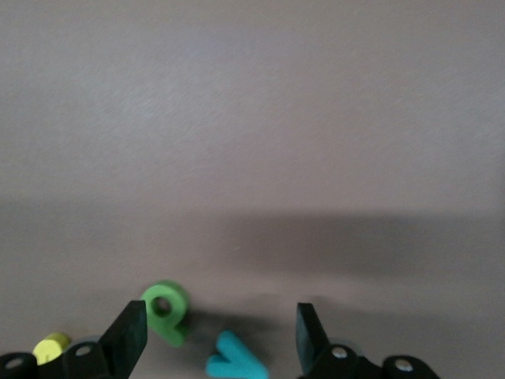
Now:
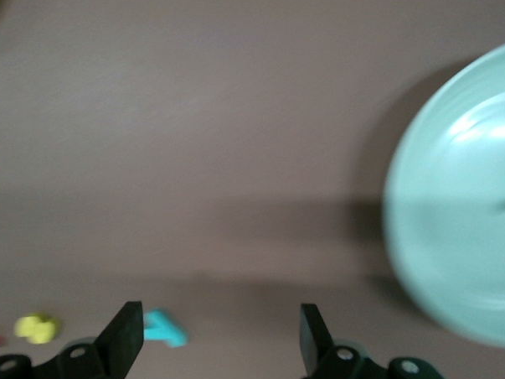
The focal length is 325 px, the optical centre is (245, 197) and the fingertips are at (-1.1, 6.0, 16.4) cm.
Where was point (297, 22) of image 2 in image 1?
out of view
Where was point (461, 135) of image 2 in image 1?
out of view
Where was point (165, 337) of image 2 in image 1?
[246, 374]
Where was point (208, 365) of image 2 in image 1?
out of view
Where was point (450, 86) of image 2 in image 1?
out of view
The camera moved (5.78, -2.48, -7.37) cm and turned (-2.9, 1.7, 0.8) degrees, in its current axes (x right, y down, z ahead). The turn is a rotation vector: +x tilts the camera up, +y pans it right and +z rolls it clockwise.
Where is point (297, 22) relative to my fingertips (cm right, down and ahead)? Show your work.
Match in image 1: out of view, so can't triangulate
Depth by eye ≈ 21.8 cm
Right of the camera ≈ 3.6 cm
Down from the camera ≈ -11.9 cm
From the fingertips = (right, down, depth) − fingertips = (3.6, -11.9, 21.8) − (-1.1, 6.0, 16.4) = (4.7, -17.9, 5.4) cm
Between the fingers? no
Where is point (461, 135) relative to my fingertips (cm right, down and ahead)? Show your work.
Match in image 1: out of view, so can't triangulate
Depth by eye ≈ 21.5 cm
Right of the camera ≈ 14.5 cm
Down from the camera ≈ -4.2 cm
From the fingertips = (right, down, depth) − fingertips = (14.5, -4.2, 21.5) − (-1.1, 6.0, 16.4) = (15.6, -10.2, 5.1) cm
Between the fingers? no
